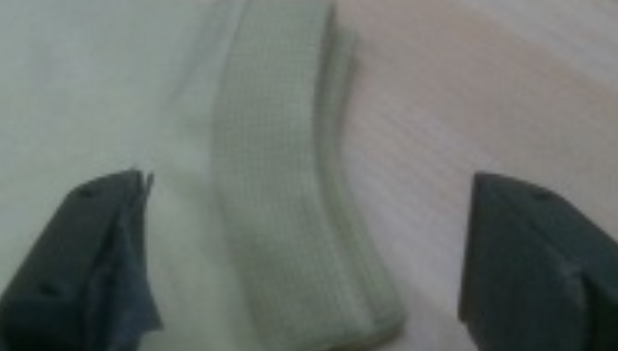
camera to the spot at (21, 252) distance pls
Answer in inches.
5.1 inches
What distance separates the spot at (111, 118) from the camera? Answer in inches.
5.8 inches
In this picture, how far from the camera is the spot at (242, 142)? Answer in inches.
5.3 inches
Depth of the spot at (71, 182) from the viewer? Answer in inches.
5.5 inches
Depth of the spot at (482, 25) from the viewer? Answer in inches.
6.2 inches
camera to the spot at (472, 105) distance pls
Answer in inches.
5.8 inches
